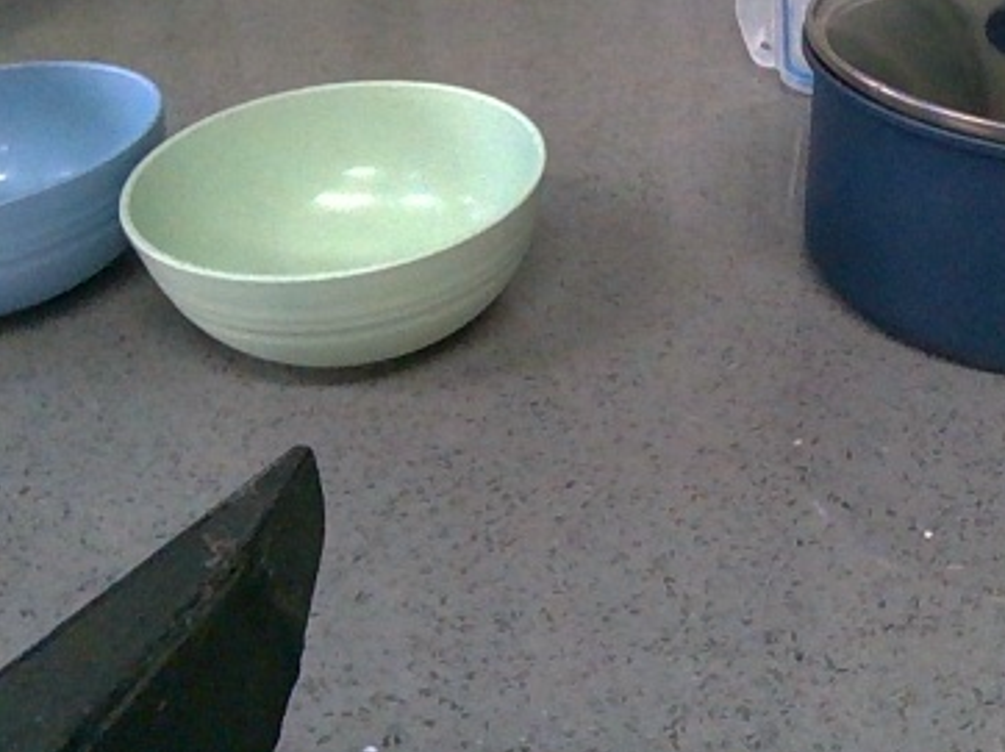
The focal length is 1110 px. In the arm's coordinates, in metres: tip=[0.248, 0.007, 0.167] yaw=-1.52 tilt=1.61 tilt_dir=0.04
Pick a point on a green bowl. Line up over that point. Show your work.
Green bowl: pixel (328, 217)
Where the gripper would land: below the picture
Offset right in the picture ≈ -0.139 m
Offset up in the picture ≈ 0.298 m
Picture right, in the arm's axes = (cos(yaw), sin(yaw)) = (cos(-1.52), sin(-1.52)) = (0.051, -0.999)
Picture up, in the arm's axes = (-sin(yaw), cos(yaw)) = (0.999, 0.051)
Move = offset right · picture right + offset up · picture up = -0.139 · (0.051, -0.999) + 0.298 · (0.999, 0.051) = (0.291, 0.154) m
New position = tip + move = (0.248, 0.007) + (0.291, 0.154) = (0.539, 0.161) m
Distance to move = √(0.291² + 0.154²) = 0.329 m
Lined up before moving (within 0.02 m)? 0.329 ≥ 0.02, so no
